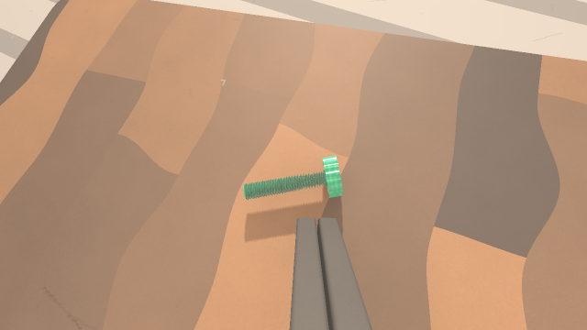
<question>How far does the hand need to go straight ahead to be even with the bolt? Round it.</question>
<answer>1 centimeter</answer>
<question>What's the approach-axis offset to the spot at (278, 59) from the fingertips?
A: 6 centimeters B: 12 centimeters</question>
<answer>A: 6 centimeters</answer>
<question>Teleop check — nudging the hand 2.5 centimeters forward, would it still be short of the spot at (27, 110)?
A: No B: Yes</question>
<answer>B: Yes</answer>
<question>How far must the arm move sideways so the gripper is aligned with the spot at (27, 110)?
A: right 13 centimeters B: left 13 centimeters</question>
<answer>B: left 13 centimeters</answer>
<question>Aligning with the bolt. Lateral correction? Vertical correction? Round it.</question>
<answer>left 1 centimeter, up 1 centimeter</answer>
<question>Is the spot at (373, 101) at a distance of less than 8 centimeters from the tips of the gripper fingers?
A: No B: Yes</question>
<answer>B: Yes</answer>
